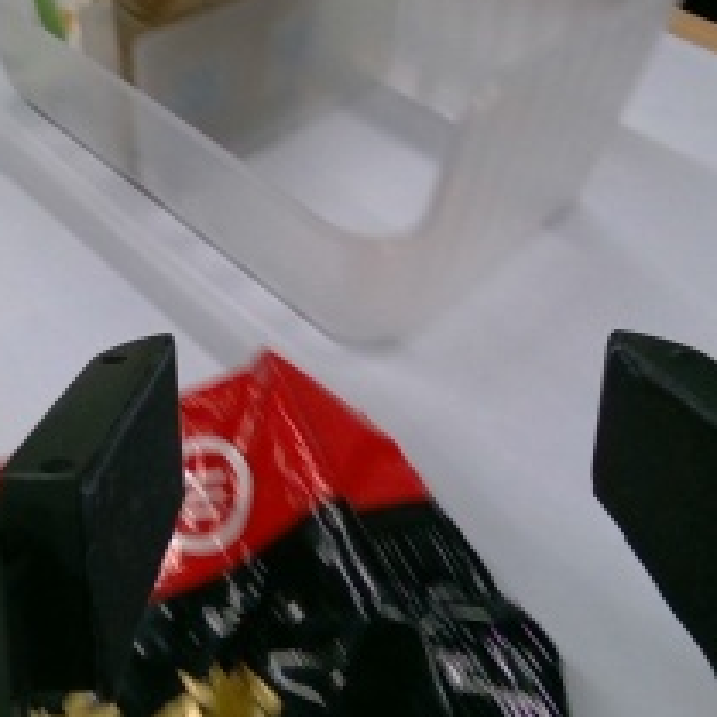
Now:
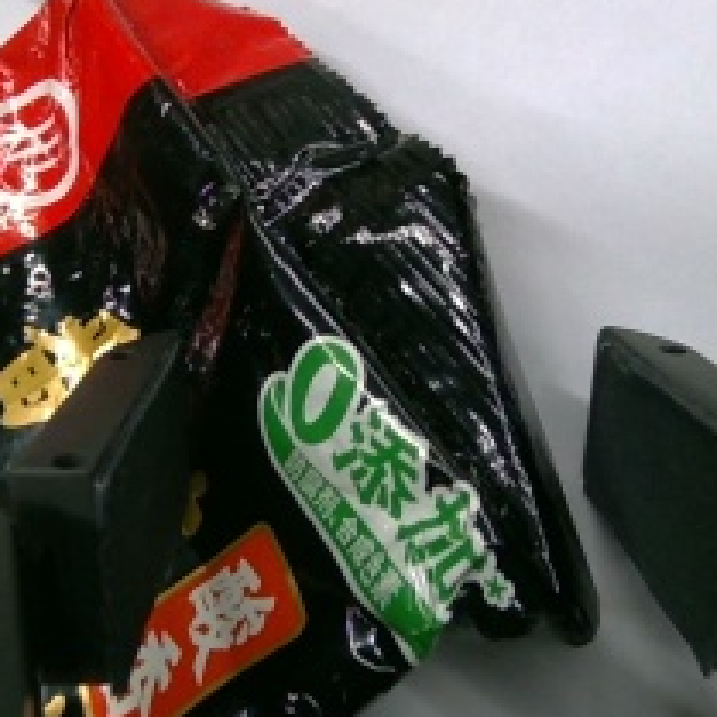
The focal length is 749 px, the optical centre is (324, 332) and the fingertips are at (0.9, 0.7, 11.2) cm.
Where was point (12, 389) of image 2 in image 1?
out of view
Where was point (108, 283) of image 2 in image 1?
[256, 649]
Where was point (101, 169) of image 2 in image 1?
[268, 547]
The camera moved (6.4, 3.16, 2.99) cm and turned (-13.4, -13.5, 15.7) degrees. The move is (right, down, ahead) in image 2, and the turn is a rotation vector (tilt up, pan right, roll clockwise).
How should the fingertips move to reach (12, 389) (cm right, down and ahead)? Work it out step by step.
Same point in image 1: out of view, so can't triangulate
Depth ~ 10.6 cm
Right of the camera = (x - centre x) * depth / focal length = (12 - 324) * 10.6 / 749 = -4.4 cm
Down from the camera = (y - centre y) * depth / focal length = (389 - 332) * 10.6 / 749 = 0.8 cm
From the fingertips = (right, down, depth) - fingertips = (-4.4, 0.8, 10.6) - (0.9, 0.7, 11.2) = (-5.3, 0.1, -0.6) cm
Would the fingertips close on that exact spot? no
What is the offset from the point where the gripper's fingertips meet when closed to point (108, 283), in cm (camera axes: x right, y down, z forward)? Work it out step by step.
Same point in image 1: (256, 649)
Lens distortion: small
Without the rotation = (256, 649) rotated by (13.4, 13.5, -15.7) degrees = (492, 445)
Disparity in x = 492 - 108 = 384 px
Pixels from centre = 492 - 324 = 168 px
Depth = (focal length * move right - pixels from centre * move ahead) / disparity = (749 * 6.4 - 168 * 2.99) / 384 = (4793.6 - 502.32) / 384 = 4291.28 / 384 = 11.2 cm
Right of the camera = (x - centre x) * depth / focal length = (108 - 324) * 11.2 / 749 = -3.2 cm
Down from the camera = (y - centre y) * depth / focal length = (283 - 332) * 11.2 / 749 = -0.7 cm
From the fingertips = (right, down, depth) - fingertips = (-3.2, -0.7, 11.2) - (0.9, 0.7, 11.2) = (-4.1, -1.4, 0.0) cm
Would the fingertips close on that exact spot? maybe
